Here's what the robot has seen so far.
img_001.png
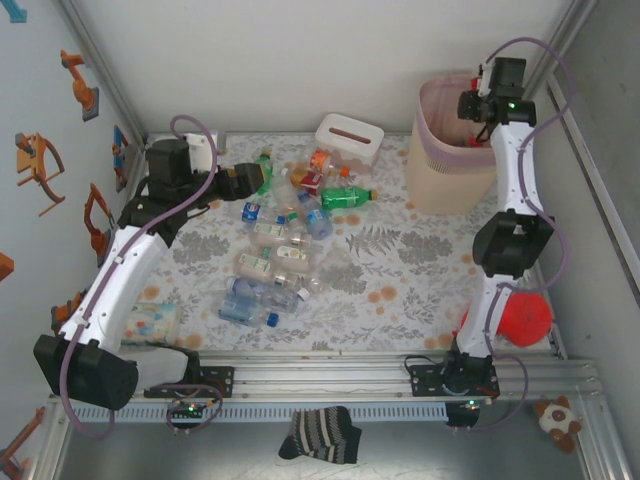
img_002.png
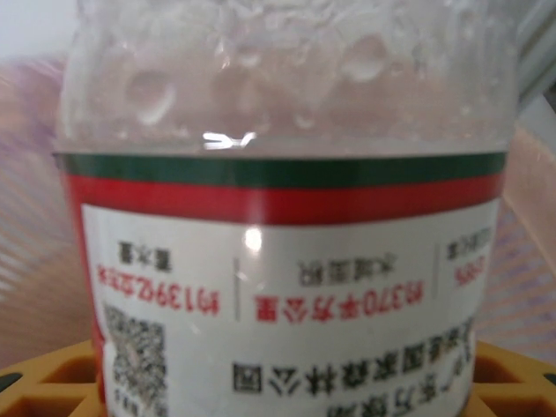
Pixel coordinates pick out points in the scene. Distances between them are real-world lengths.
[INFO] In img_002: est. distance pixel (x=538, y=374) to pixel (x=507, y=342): 80 millimeters.
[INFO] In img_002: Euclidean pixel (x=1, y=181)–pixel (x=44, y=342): 120 millimeters.
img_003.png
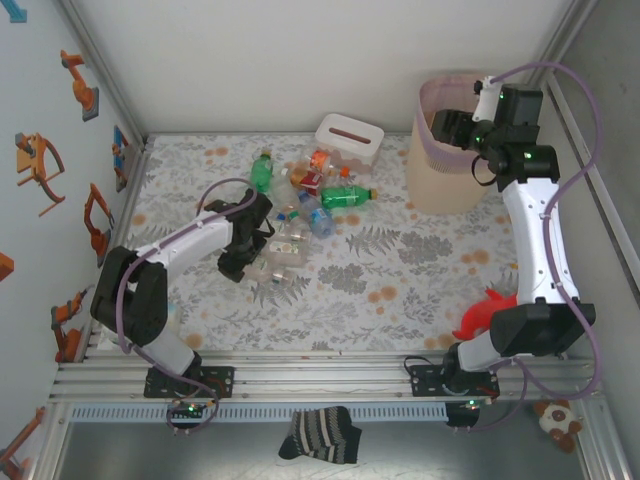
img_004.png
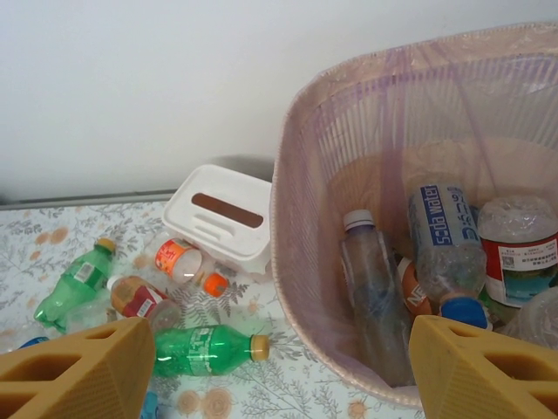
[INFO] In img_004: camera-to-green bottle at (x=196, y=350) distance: 419 millimeters.
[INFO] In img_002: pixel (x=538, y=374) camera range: 63 millimeters.
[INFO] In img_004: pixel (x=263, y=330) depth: 475 millimeters.
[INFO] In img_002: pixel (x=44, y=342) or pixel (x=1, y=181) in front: Pixel (x=1, y=181).
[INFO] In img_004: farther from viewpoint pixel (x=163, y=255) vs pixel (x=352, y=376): Pixel (x=163, y=255).
